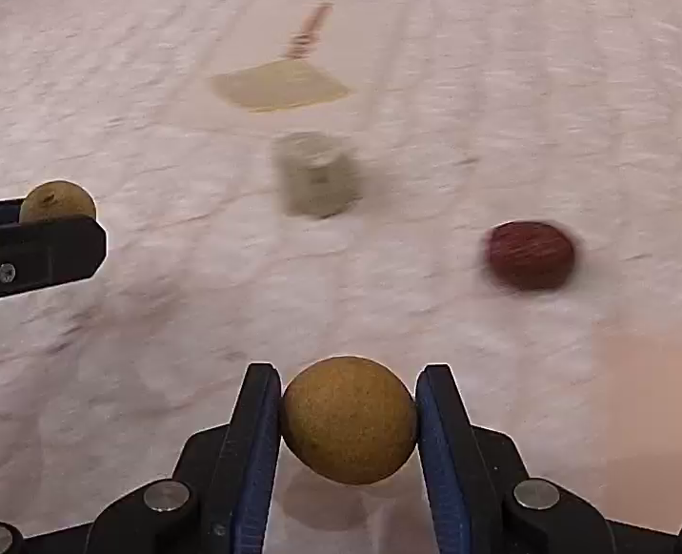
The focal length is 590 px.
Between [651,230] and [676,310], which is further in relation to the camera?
[651,230]

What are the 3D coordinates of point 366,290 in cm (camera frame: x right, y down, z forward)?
(0.8, 0.4, 18.1)

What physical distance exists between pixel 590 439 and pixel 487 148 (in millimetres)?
117

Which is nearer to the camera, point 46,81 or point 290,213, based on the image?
point 290,213

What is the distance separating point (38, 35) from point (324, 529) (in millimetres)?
407

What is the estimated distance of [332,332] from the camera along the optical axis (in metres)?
0.173

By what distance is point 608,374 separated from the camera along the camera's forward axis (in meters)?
0.147

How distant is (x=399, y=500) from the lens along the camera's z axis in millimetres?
138

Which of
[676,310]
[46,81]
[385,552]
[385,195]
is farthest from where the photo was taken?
[46,81]

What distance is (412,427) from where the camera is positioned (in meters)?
0.114

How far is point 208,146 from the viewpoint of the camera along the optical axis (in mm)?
243

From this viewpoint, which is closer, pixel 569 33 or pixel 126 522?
pixel 126 522

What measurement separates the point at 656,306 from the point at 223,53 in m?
0.244

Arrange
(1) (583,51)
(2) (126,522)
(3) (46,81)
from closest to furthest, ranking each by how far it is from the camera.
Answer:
(2) (126,522), (1) (583,51), (3) (46,81)

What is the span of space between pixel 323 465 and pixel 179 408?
6.9cm

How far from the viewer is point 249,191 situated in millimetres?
219

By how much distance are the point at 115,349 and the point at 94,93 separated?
0.585ft

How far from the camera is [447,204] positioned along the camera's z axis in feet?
0.650

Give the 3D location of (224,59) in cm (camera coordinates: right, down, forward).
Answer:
(-6.2, -11.4, 29.0)

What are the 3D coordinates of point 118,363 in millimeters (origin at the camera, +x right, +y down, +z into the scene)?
(-71, 29, 179)

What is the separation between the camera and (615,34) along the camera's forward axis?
0.815 feet

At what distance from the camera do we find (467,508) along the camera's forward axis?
79 mm

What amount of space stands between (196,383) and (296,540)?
0.057m
